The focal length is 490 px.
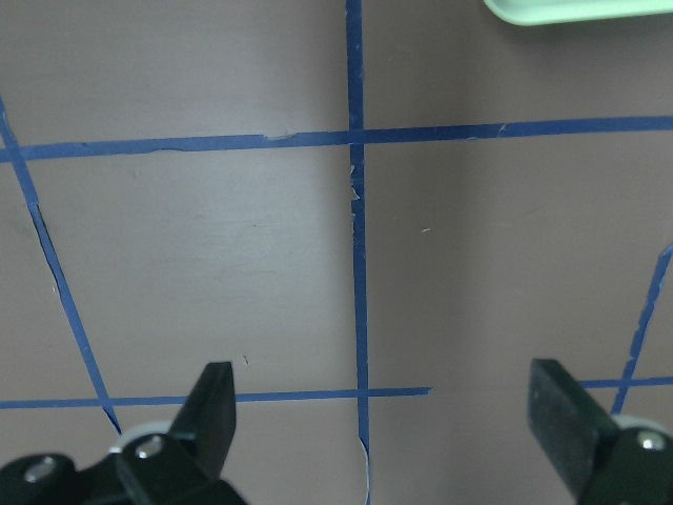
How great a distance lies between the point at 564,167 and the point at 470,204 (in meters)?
0.069

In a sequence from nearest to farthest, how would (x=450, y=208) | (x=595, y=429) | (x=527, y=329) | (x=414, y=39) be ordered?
1. (x=595, y=429)
2. (x=414, y=39)
3. (x=450, y=208)
4. (x=527, y=329)

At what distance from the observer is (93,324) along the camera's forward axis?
16.01 inches

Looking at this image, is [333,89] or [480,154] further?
[480,154]

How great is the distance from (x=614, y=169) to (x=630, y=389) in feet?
0.716

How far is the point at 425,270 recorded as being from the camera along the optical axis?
0.387 metres

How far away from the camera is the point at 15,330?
40.9cm

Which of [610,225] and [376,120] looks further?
[610,225]

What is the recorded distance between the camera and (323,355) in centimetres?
42.4

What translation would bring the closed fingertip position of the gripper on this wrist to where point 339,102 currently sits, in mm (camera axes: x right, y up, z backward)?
(-15, 137, -167)

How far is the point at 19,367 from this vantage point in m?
0.428

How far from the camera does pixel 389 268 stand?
1.264 ft

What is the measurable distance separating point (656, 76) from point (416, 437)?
14.05 inches

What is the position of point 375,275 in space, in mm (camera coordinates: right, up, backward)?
(24, -19, -388)

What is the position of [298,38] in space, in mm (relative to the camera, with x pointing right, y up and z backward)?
(-29, 133, -308)

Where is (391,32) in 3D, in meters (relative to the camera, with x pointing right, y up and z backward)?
(0.029, 0.137, -0.306)

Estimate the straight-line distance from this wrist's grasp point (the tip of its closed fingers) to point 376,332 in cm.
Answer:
25.7

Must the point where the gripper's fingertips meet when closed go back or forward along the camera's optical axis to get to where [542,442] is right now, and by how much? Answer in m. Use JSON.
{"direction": "back", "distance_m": 0.024}

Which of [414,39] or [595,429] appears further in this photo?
[414,39]

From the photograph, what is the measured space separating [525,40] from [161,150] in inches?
9.86

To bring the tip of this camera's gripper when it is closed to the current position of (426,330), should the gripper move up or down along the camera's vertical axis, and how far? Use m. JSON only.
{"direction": "down", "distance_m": 0.028}

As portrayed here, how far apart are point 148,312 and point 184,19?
226 millimetres

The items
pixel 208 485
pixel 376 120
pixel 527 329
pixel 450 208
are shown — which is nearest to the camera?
pixel 208 485

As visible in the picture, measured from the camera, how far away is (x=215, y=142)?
1.107ft

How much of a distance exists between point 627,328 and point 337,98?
1.014 ft

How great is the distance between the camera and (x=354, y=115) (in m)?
0.330

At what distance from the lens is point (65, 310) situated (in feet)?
1.313
